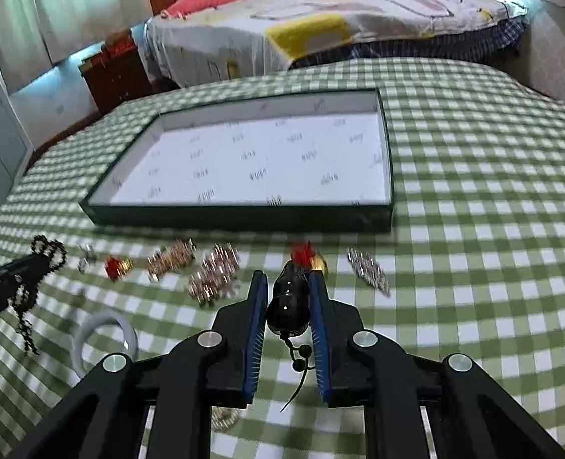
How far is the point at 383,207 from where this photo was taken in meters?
0.215

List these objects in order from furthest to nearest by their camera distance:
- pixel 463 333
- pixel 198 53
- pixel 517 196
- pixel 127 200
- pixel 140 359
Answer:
pixel 198 53, pixel 127 200, pixel 517 196, pixel 140 359, pixel 463 333

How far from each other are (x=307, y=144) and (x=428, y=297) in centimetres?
21.9

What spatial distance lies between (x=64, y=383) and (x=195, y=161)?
291 millimetres

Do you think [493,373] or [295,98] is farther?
[295,98]

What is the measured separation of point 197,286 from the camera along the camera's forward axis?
0.232 metres

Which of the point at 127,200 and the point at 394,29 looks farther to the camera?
the point at 394,29

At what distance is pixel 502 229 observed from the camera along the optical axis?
0.213m

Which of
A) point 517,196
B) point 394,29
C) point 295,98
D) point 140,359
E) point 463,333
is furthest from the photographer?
point 394,29

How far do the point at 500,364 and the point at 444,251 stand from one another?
99 millimetres

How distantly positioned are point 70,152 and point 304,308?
0.639 meters

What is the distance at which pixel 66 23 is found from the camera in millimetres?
1500

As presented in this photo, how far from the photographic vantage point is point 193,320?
0.220 m

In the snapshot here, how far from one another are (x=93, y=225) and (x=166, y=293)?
0.168 m

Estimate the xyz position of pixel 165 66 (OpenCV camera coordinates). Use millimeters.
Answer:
(-739, -999, 1639)

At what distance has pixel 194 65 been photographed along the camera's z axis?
1111mm

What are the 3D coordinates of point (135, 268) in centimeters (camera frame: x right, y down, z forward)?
(-13.9, 3.9, 26.7)

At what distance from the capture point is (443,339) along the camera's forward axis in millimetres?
172

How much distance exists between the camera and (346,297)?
0.690 ft

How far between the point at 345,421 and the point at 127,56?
7.725ft

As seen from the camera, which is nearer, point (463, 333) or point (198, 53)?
point (463, 333)

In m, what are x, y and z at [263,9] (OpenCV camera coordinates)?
(-0.069, -0.742, 0.854)

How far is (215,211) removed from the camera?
10.00 inches
